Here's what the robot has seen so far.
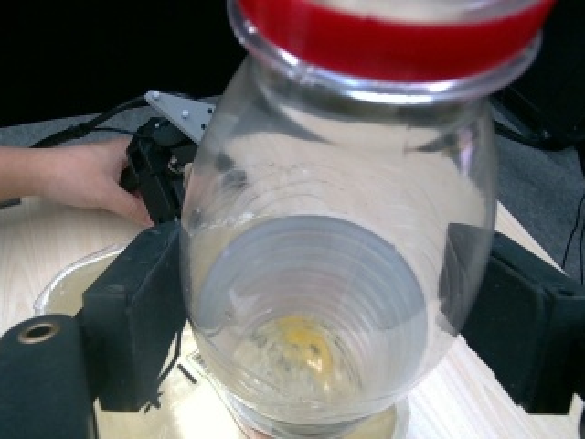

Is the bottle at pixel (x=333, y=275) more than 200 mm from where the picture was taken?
No.
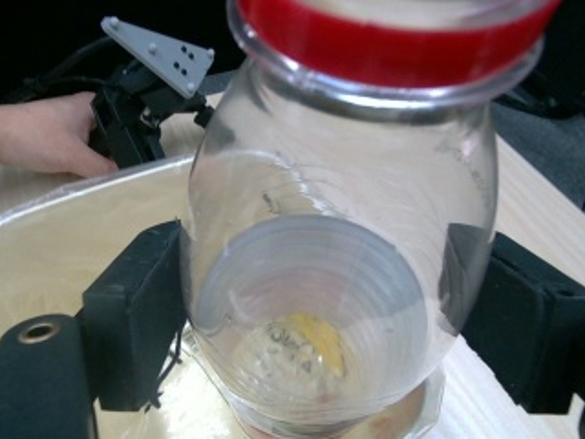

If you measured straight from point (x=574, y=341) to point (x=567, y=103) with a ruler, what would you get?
1753 mm.
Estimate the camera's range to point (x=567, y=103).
1471 mm.
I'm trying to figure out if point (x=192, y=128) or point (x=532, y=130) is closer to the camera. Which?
Point (x=192, y=128).
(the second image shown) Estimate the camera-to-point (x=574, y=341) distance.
70 mm.
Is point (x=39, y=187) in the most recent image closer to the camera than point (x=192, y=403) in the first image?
No.
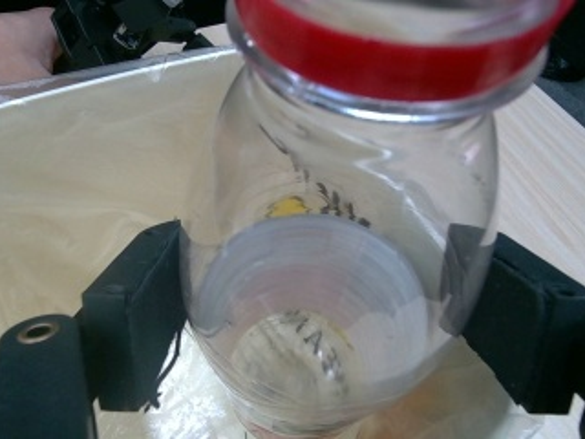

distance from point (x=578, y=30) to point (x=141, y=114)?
1697 mm.
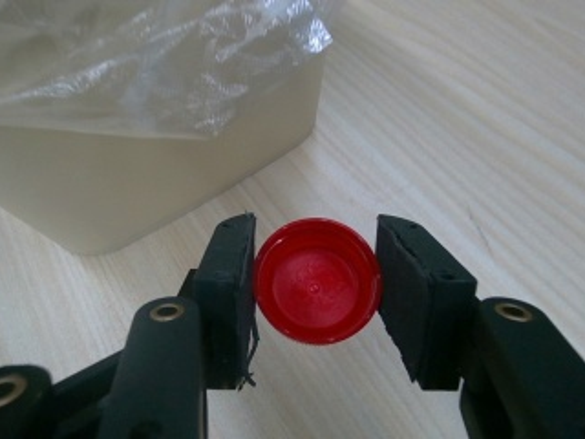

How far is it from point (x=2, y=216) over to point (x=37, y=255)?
29 mm.
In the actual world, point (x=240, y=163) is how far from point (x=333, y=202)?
45 mm.
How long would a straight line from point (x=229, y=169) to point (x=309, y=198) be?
39 mm.
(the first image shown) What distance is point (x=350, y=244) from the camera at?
62 mm.
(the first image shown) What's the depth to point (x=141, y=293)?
67 mm.
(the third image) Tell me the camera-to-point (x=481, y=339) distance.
85 mm.
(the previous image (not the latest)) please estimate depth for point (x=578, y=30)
1366 mm.
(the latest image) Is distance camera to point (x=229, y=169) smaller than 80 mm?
No.
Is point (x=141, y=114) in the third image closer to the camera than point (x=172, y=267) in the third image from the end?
No.
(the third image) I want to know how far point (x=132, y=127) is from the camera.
159 mm.
